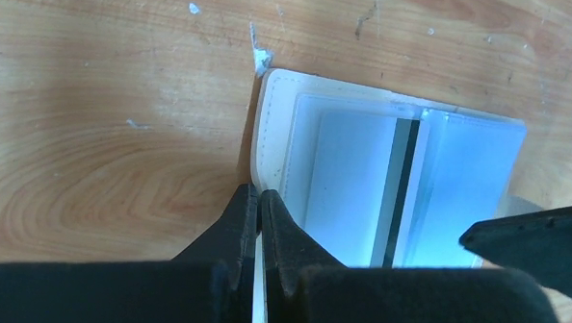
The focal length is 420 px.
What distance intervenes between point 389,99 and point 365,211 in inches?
1.96

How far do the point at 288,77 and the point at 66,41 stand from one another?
0.072 m

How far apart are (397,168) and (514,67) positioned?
0.088 meters

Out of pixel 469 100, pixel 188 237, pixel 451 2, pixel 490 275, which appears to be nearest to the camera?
pixel 490 275

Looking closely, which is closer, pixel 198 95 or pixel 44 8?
pixel 44 8

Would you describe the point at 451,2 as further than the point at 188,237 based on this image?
Yes

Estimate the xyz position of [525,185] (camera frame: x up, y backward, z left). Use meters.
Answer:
(-0.014, -0.251, -0.140)

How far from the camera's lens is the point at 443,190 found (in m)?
0.205

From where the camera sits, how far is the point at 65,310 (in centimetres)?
3.2

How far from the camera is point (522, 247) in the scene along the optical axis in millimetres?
157

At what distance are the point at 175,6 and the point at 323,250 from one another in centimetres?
8.3

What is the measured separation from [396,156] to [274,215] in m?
0.089

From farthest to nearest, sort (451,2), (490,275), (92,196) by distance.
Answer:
(451,2), (92,196), (490,275)

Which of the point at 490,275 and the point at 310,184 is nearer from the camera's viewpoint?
the point at 490,275

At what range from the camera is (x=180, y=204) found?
142mm

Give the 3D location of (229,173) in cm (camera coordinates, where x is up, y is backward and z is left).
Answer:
(-0.4, -14.8, 2.0)

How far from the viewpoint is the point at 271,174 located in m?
0.154

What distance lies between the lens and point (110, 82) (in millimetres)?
119

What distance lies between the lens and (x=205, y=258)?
0.083 metres

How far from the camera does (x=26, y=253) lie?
0.121m

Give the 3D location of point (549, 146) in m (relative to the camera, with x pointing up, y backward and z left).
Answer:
(0.009, -0.252, -0.155)

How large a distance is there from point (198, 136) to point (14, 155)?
0.054 metres

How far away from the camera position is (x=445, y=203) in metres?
0.208
